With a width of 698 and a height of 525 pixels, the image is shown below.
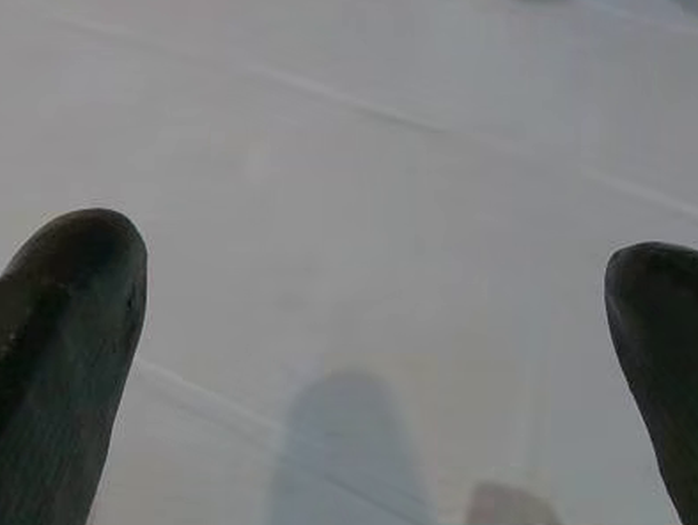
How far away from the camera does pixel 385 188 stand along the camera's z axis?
0.193 m

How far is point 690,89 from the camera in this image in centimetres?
23.6

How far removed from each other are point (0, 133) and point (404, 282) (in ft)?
0.416

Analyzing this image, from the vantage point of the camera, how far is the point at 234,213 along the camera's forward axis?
18.3 cm

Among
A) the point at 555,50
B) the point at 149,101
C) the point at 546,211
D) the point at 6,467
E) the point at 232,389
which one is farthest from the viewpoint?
the point at 555,50

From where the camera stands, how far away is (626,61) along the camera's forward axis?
24.6 centimetres

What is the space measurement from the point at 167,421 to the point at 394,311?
0.055m

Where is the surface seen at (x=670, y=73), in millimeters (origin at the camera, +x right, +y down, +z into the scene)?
(110, -65, 242)

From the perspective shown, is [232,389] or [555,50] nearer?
[232,389]

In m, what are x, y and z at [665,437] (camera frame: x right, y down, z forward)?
(0.039, 0.021, 0.089)

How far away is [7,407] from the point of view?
0.201 feet

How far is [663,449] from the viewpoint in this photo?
90 millimetres

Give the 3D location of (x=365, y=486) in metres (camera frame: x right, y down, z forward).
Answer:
(0.003, 0.042, 0.136)

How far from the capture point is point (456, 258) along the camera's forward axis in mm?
177

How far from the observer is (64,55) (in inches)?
9.20

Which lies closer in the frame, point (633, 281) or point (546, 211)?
point (633, 281)

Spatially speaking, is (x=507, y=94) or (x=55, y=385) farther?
(x=507, y=94)

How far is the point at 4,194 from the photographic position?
7.29 inches

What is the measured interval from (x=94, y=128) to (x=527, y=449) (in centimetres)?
14.8

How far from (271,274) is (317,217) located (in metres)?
0.023

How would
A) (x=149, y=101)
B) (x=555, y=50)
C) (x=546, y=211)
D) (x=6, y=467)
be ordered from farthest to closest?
(x=555, y=50)
(x=149, y=101)
(x=546, y=211)
(x=6, y=467)

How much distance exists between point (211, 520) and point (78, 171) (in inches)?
4.22

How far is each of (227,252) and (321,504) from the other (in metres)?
0.066
